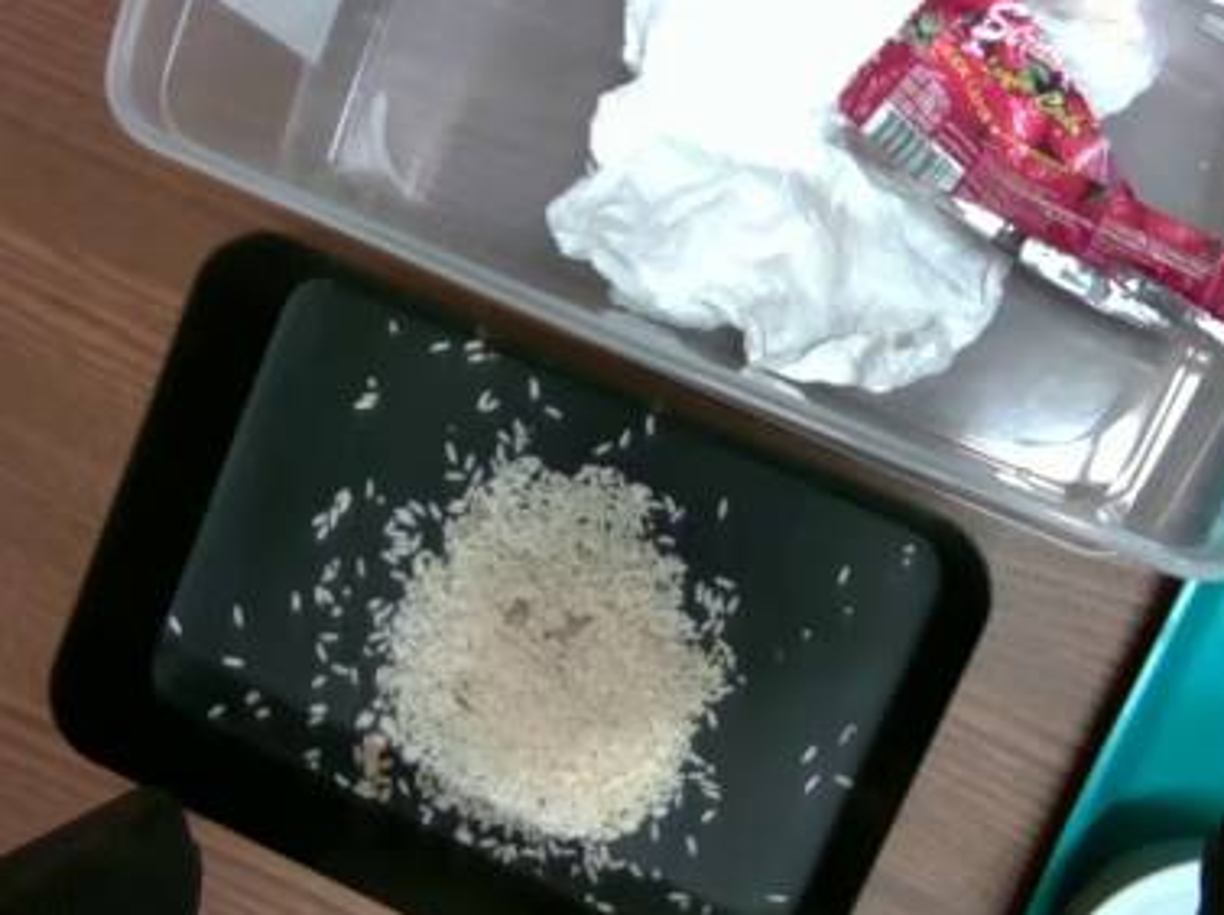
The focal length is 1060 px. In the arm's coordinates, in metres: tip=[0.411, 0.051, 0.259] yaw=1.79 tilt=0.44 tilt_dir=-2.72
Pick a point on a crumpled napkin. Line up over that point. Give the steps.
Crumpled napkin: at (735, 180)
Spot straight below the gripper: (777, 559)
Error right in the image ≈ -0.013 m
Error up in the image ≈ 0.121 m
Image right, in the arm's axes = (cos(yaw), sin(yaw)) = (cos(1.79), sin(1.79)) = (-0.217, 0.976)
Image up, in the arm's axes = (-sin(yaw), cos(yaw)) = (-0.976, -0.217)
Move = error right × image right + error up × image up = -0.013 × (-0.217, 0.976) + 0.121 × (-0.976, -0.217) = (-0.115, -0.039) m
Target = tip + move = (0.411, 0.051) + (-0.115, -0.039) = (0.296, 0.012) m
Length of the move = √((-0.115)² + (-0.039)²) = 0.121 m
Already lined up (within 0.02 m)? 0.121 ≥ 0.02, so no
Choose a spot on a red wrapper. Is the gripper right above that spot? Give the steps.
Red wrapper: at (1043, 150)
Spot straight below the gripper: (777, 559)
Error right in the image ≈ 0.079 m
Error up in the image ≈ 0.126 m
Image right, in the arm's axes = (cos(yaw), sin(yaw)) = (cos(1.79), sin(1.79)) = (-0.217, 0.976)
Image up, in the arm's axes = (-sin(yaw), cos(yaw)) = (-0.976, -0.217)
Move = error right × image right + error up × image up = 0.079 × (-0.217, 0.976) + 0.126 × (-0.976, -0.217) = (-0.140, 0.050) m
Target = tip + move = (0.411, 0.051) + (-0.140, 0.050) = (0.271, 0.101) m
Length of the move = √((-0.140)² + 0.050²) = 0.149 m
Lined up (within 0.02 m)? 0.149 ≥ 0.02, so no
